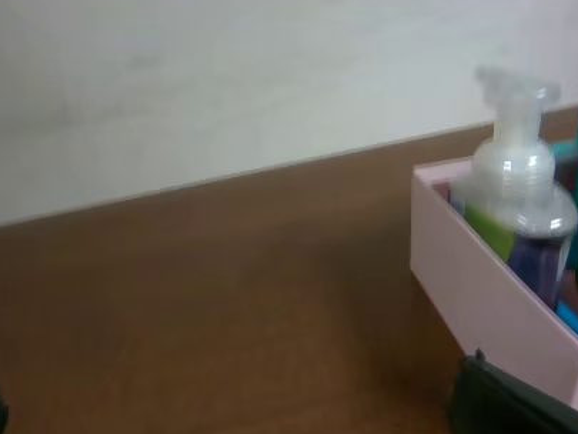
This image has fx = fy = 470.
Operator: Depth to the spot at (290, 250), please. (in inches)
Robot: Estimated at 17.9 inches.
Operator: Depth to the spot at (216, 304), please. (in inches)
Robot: Estimated at 15.6 inches.
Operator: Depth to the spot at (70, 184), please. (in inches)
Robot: Estimated at 23.5 inches.
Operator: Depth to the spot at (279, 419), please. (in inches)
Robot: Estimated at 11.5 inches.
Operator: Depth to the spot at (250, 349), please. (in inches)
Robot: Estimated at 13.6 inches.
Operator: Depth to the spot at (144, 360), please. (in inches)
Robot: Estimated at 13.6 inches.
